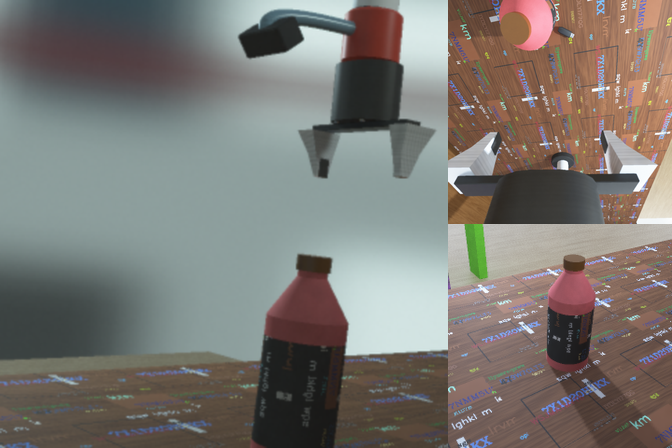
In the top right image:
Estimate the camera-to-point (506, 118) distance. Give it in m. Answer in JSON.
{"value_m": 0.460}
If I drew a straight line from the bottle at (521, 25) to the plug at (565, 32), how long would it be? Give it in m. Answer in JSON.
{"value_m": 0.175}
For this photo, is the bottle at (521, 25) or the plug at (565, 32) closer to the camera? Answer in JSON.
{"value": "bottle"}
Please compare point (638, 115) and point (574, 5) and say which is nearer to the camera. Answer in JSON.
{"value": "point (574, 5)"}
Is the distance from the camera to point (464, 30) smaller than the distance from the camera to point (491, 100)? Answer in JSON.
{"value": true}
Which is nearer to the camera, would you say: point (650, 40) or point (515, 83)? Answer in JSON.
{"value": "point (650, 40)"}
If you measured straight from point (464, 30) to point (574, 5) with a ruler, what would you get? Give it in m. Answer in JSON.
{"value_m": 0.236}
